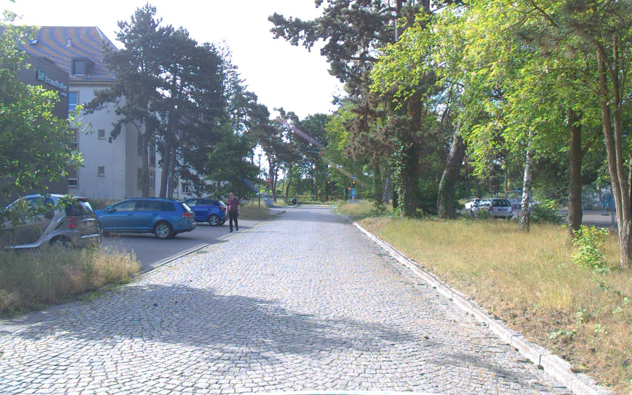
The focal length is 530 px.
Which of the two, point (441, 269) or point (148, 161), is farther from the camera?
point (148, 161)

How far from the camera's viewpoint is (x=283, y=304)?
304 inches

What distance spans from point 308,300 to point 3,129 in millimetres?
6420

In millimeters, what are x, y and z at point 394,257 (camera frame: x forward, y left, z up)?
(15367, -2114, -1733)

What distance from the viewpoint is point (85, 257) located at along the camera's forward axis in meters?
11.1

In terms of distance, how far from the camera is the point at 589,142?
13.3 m

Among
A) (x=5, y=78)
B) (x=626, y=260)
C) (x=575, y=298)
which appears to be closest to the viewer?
(x=575, y=298)

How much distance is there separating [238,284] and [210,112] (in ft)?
134

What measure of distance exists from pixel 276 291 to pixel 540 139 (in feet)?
21.0

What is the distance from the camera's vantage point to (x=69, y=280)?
870 centimetres

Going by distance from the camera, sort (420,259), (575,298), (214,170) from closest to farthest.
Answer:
1. (575,298)
2. (420,259)
3. (214,170)

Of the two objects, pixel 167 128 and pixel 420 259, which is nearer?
pixel 420 259

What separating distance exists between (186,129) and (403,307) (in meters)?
49.9

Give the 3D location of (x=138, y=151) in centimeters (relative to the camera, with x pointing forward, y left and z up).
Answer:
(5507, 1898, 420)

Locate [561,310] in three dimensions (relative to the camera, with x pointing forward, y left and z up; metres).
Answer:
(6.35, -2.87, -1.32)

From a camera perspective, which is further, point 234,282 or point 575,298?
point 234,282

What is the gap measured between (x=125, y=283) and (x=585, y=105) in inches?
389

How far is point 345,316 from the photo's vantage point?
277 inches

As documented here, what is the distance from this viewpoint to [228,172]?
41.5 meters

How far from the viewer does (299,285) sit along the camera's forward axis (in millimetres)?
9436

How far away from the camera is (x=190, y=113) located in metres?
46.7

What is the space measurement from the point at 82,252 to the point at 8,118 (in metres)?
3.00

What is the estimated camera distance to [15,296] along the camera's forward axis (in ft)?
24.0
